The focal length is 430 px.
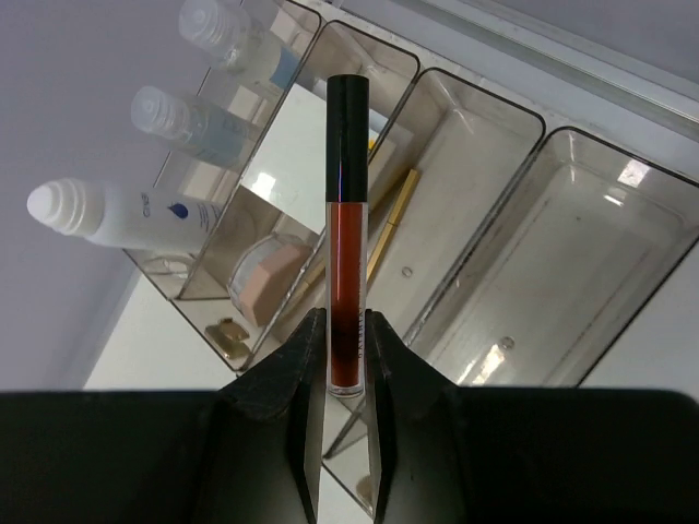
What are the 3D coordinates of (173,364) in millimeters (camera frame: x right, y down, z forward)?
(-164, 99, 407)

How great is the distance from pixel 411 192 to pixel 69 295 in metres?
0.356

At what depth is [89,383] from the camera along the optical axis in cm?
46.8

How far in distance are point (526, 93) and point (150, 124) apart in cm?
24.2

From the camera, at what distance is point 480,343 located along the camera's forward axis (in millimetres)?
275

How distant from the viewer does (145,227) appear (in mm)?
277

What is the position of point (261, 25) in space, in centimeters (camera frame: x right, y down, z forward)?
(-5.3, -14.7, 26.7)

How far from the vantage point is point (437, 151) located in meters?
0.295

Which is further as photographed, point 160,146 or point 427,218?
point 160,146

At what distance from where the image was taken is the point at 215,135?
28.3 cm

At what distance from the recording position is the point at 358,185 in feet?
0.440

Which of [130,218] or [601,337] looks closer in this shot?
[601,337]

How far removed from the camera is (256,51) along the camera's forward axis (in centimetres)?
26.7

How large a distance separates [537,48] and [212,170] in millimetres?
280

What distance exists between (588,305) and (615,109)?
120 mm

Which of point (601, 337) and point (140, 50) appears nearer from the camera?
point (601, 337)

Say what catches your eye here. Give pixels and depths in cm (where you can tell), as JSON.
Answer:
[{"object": "round pink compact", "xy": [265, 275], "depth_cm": 27.7}, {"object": "black cap", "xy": [347, 142], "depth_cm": 13.0}, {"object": "gold pencil", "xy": [391, 218], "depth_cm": 30.5}, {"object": "clear tiered organizer", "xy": [513, 251]}]

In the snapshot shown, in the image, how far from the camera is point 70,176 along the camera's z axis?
1.170 ft
